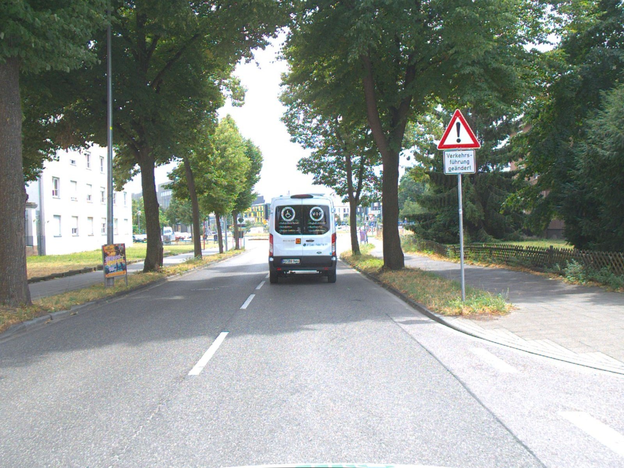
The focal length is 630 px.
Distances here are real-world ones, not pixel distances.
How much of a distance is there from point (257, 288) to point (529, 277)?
737 centimetres

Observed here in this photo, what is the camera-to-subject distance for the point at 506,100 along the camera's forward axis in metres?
19.4

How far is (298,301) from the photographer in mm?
14287

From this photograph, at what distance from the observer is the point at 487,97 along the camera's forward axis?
17.3 meters

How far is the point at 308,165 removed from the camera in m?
34.1

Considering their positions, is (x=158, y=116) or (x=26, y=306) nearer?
(x=26, y=306)

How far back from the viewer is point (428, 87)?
18.5m

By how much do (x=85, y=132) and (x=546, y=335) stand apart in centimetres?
1756

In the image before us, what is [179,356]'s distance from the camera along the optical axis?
7.88m

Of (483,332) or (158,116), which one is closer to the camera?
(483,332)

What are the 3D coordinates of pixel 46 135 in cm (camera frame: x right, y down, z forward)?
(-941, -333, 2226)

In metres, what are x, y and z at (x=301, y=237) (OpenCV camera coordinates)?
(-0.31, 0.10, 17.63)

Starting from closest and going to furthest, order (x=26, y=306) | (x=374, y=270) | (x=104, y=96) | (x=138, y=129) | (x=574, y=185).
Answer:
(x=26, y=306)
(x=574, y=185)
(x=104, y=96)
(x=374, y=270)
(x=138, y=129)

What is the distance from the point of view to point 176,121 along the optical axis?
22.2 m

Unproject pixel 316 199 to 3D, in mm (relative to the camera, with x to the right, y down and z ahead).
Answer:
(112, -934, 17760)

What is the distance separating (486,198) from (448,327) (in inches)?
1420

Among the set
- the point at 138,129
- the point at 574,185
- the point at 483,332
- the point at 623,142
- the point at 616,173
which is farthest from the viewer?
the point at 138,129

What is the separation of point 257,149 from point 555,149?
35.3 m

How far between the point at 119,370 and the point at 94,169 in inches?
2048

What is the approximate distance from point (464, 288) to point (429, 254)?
16.4 metres

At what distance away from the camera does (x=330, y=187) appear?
33.8 meters

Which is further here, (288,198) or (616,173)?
(288,198)

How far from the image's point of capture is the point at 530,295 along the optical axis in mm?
13299
